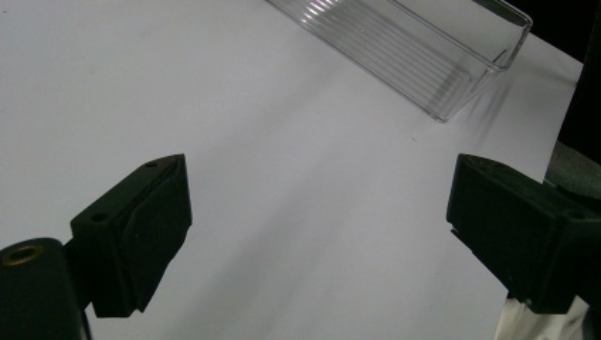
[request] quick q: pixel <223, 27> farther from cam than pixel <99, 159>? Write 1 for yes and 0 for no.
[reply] 1
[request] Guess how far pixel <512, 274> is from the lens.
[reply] 7.5 cm.
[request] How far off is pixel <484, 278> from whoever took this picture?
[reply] Its depth is about 22.9 cm.
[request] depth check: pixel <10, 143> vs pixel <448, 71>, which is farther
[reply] Farther: pixel <448, 71>
